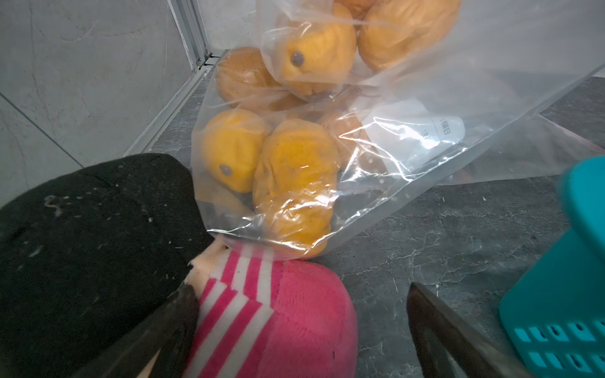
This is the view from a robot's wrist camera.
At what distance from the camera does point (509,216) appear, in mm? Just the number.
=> 181
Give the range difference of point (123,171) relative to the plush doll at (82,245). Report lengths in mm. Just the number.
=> 24
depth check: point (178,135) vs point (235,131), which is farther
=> point (178,135)
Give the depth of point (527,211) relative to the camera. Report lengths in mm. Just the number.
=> 184
